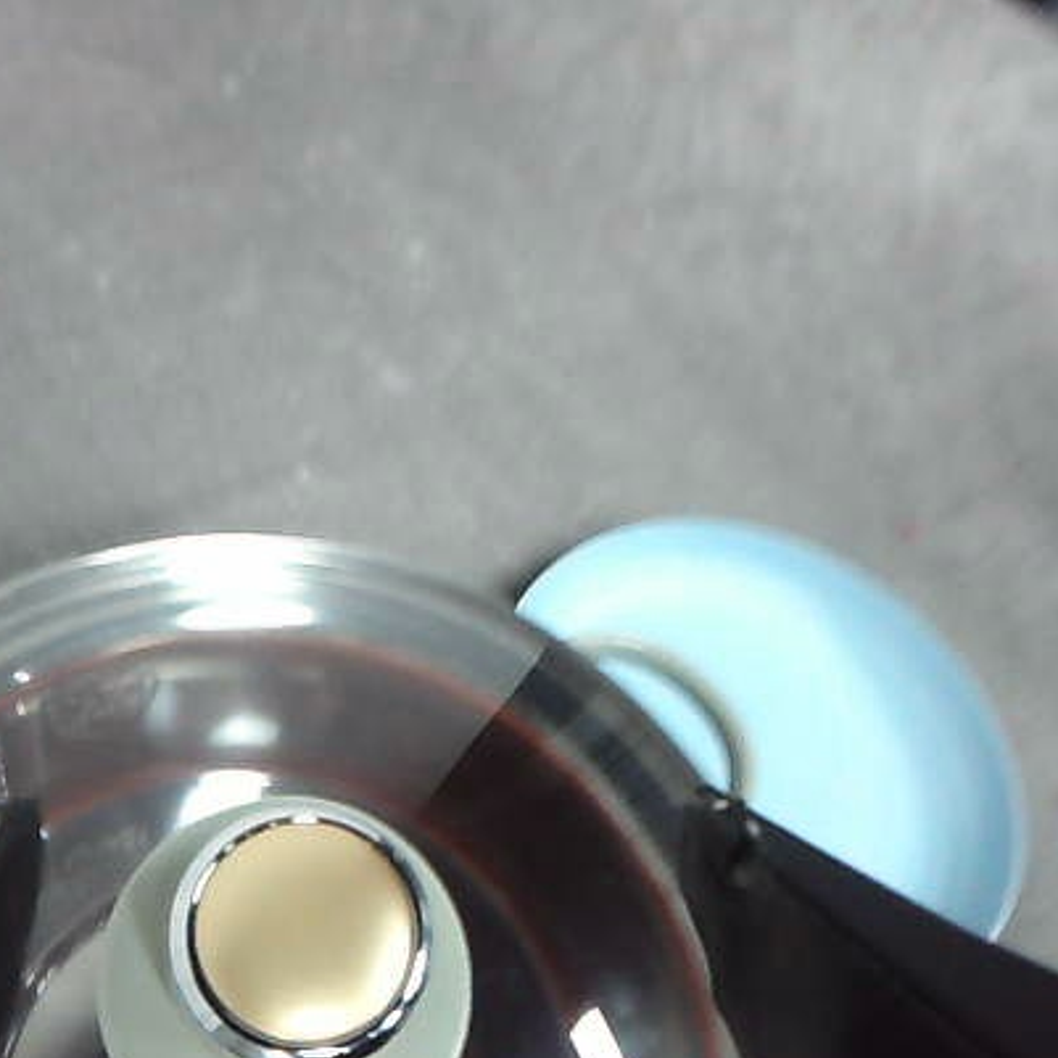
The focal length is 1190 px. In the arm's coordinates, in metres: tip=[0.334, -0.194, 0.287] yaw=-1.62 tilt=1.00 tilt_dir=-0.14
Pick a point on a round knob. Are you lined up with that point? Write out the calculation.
Round knob: pixel (299, 940)
Spot straight below the gripper: (301, 1043)
Error right in the picture ≈ -0.001 m
Error up in the picture ≈ 0.016 m
Picture right, in the arm's axes = (cos(yaw), sin(yaw)) = (cos(-1.62), sin(-1.62)) = (-0.049, -0.999)
Picture up, in the arm's axes = (-sin(yaw), cos(yaw)) = (0.999, -0.049)
Move = error right * picture right + error up * picture up = -0.001 * (-0.049, -0.999) + 0.016 * (0.999, -0.049) = (0.016, 0.000) m
New position = tip + move = (0.334, -0.194) + (0.016, 0.000) = (0.350, -0.194) m
Distance to move = sqrt(0.016^2 + 0.000^2) = 0.016 m
Lined up (within 0.02 m)? 0.016 < 0.02, so yes
